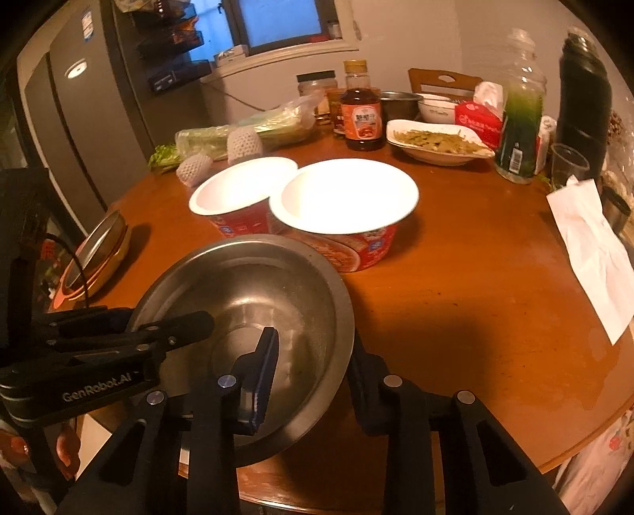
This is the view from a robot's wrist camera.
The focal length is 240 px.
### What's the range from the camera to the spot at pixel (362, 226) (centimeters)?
13.6 cm.

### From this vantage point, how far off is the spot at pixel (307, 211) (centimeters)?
19.7 cm.

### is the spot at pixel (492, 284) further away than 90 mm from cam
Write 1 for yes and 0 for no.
1

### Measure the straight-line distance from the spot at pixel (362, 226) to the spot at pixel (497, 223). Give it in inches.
6.8 in.

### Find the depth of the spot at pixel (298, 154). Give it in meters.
0.380 m.

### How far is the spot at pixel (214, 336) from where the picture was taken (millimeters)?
160 mm.

